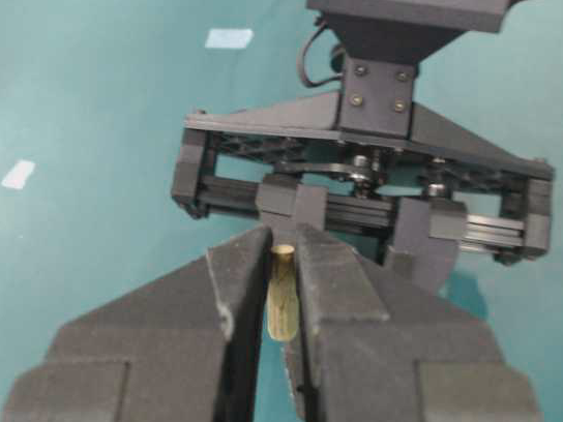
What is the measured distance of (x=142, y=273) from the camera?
12.39 inches

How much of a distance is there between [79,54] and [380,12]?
27.2 centimetres

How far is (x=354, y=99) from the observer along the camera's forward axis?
0.248m

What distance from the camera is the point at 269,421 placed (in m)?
0.270

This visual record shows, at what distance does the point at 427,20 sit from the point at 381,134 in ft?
0.214

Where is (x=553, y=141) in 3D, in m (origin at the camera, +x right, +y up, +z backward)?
(0.153, 0.039, -0.376)

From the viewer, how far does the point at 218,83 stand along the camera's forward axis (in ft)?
1.310

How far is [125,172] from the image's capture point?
0.354 meters

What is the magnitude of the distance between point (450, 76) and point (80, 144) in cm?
22.1

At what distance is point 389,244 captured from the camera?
249 millimetres

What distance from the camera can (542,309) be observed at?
307 millimetres

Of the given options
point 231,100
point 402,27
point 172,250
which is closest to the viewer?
point 402,27

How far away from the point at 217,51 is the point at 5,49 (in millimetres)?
129

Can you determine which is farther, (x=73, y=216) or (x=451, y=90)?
(x=451, y=90)

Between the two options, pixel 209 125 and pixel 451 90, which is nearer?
pixel 209 125

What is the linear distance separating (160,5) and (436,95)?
0.620 ft

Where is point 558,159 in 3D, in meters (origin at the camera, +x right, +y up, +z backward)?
(0.152, 0.028, -0.367)

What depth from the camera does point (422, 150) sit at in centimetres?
25.1

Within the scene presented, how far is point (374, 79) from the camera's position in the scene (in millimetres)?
250

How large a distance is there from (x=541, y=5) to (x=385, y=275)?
0.413 m

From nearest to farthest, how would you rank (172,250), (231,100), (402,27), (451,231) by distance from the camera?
1. (402,27)
2. (451,231)
3. (172,250)
4. (231,100)

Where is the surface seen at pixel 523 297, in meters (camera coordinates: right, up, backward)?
(0.112, -0.040, -0.311)

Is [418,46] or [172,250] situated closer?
[418,46]
